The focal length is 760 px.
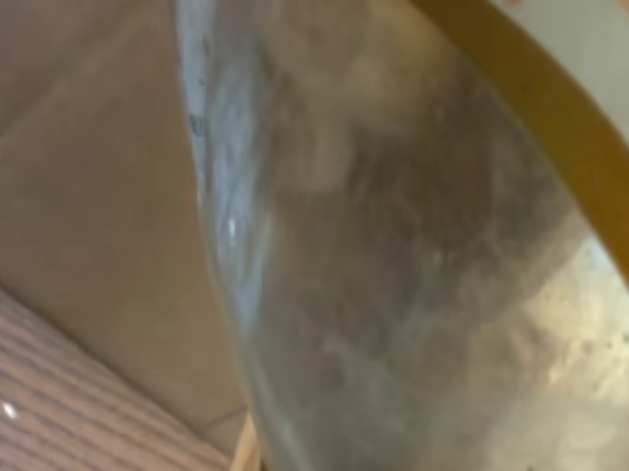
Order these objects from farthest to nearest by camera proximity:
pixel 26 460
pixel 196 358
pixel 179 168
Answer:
pixel 196 358 > pixel 26 460 > pixel 179 168

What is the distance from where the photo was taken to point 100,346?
1.089 feet

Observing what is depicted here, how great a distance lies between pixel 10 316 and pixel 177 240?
7.8 cm

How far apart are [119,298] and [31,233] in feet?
0.132

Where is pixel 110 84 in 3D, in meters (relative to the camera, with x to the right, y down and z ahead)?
(-0.063, -0.048, 0.253)

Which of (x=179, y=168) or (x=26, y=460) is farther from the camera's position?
(x=26, y=460)

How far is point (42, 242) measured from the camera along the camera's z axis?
1.008ft

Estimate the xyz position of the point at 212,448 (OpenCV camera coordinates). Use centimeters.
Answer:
(-4.4, 9.6, 34.7)

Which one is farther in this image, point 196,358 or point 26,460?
point 196,358

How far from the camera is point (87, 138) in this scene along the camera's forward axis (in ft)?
0.885

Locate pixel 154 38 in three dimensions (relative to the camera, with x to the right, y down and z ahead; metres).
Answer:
(-0.046, -0.059, 0.238)

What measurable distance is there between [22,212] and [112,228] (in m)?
0.035

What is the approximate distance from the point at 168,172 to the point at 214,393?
117mm

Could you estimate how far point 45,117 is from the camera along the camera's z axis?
0.269 metres

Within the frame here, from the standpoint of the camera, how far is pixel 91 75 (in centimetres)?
25.4

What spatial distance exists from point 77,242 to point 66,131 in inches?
1.94

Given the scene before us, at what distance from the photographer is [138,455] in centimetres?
32.2

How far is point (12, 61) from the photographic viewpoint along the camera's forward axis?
10.18 inches

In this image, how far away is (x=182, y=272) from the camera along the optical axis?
298mm

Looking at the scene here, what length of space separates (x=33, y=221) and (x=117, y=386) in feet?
0.253

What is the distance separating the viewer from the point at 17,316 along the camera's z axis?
0.315 metres

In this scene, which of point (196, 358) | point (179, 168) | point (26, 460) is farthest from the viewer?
point (196, 358)
